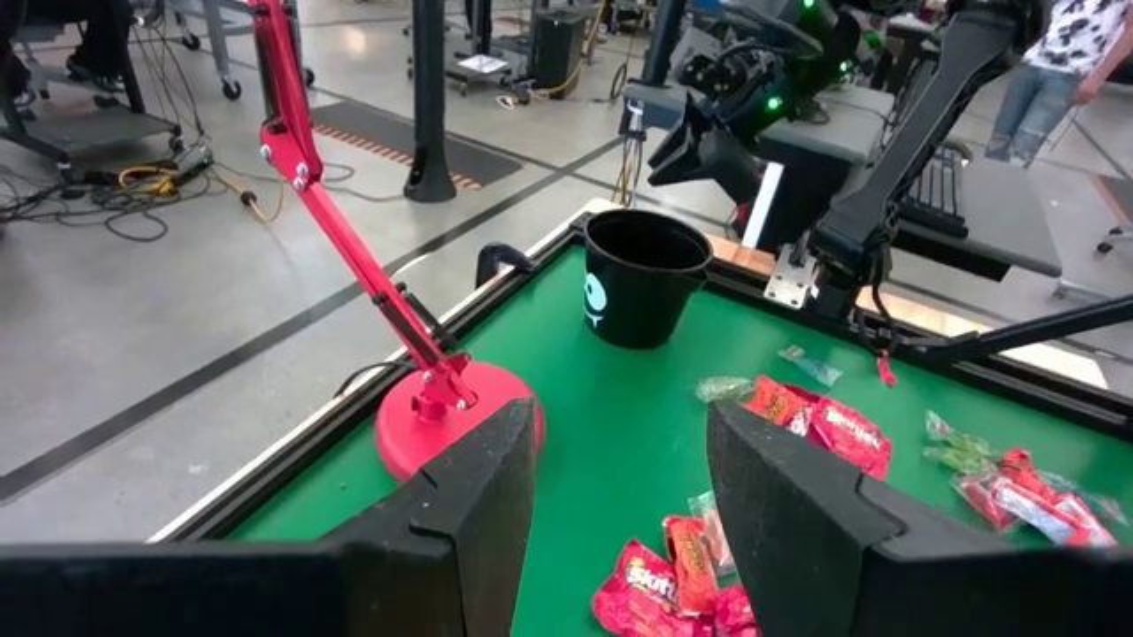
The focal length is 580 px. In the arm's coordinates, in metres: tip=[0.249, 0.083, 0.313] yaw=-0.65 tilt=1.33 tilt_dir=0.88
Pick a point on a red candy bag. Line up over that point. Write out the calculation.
Red candy bag: at (685, 545)
Going straight down, the gripper lands: below the picture
Gap right in the picture ≈ 0.117 m
Gap up in the picture ≈ 0.186 m
Picture right, in the arm's axes = (cos(yaw), sin(yaw)) = (cos(-0.65), sin(-0.65)) = (0.796, -0.605)
Picture up, in the arm's axes = (-sin(yaw), cos(yaw)) = (0.605, 0.796)
Move = gap right * picture right + gap up * picture up = 0.117 * (0.796, -0.605) + 0.186 * (0.605, 0.796) = (0.206, 0.077) m
Target = tip + move = (0.249, 0.083) + (0.206, 0.077) = (0.455, 0.160) m
Distance to move = sqrt(0.206^2 + 0.077^2) = 0.220 m
Lined up to begin with (within 0.02 m)? 0.220 >= 0.02, so no
